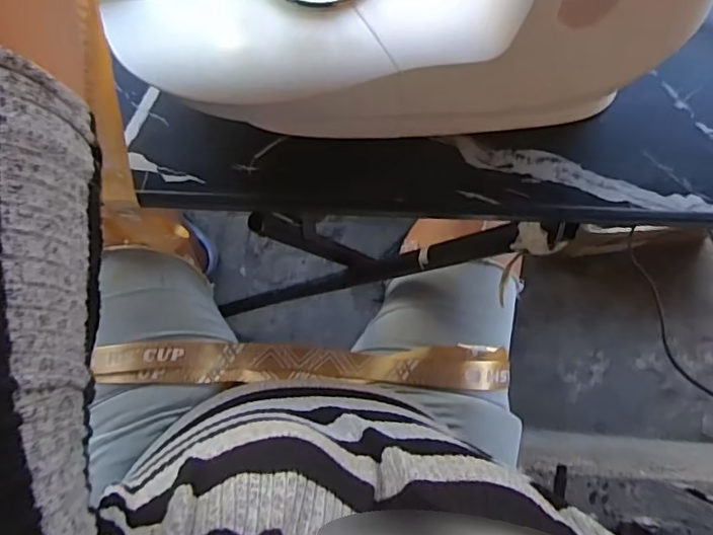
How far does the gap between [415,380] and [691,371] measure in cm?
74.6

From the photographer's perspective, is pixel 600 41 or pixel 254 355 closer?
pixel 600 41

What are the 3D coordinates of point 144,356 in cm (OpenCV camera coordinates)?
(-20.9, 8.7, 55.8)

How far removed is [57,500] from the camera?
0.14 meters

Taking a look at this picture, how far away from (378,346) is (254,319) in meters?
0.47

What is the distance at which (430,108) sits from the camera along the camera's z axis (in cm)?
36.0

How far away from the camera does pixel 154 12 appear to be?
326mm

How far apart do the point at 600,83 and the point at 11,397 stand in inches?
14.02

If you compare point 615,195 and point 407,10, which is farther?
point 615,195

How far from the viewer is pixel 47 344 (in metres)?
0.13

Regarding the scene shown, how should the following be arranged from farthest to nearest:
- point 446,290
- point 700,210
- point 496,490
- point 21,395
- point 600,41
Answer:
point 446,290 > point 700,210 > point 600,41 > point 496,490 > point 21,395

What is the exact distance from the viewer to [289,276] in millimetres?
1108

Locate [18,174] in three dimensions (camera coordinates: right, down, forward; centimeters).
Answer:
(-7.2, -2.0, 12.1)

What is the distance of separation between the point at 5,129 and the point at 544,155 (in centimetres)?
35.2

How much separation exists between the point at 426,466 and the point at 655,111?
296 millimetres

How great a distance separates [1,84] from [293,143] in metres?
0.29

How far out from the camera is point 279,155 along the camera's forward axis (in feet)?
1.32

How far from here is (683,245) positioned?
1063 millimetres

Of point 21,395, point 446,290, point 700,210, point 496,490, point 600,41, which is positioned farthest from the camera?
point 446,290

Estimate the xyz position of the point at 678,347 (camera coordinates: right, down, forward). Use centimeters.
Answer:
(60.9, 15.0, 107.1)

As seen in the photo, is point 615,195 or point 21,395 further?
point 615,195

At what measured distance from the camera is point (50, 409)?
0.444ft

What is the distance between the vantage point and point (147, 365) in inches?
22.06
